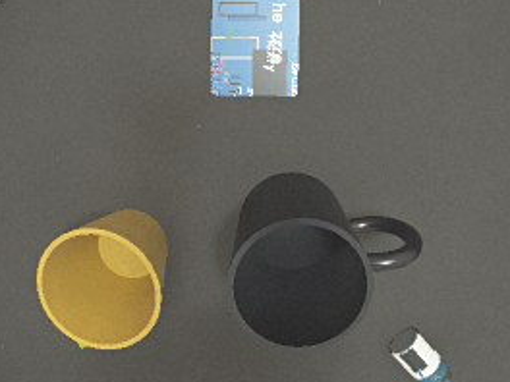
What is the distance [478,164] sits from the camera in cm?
31.6

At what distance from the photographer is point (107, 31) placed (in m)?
0.30

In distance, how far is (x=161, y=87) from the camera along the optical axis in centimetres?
31.0

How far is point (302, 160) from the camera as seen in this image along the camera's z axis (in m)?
0.32
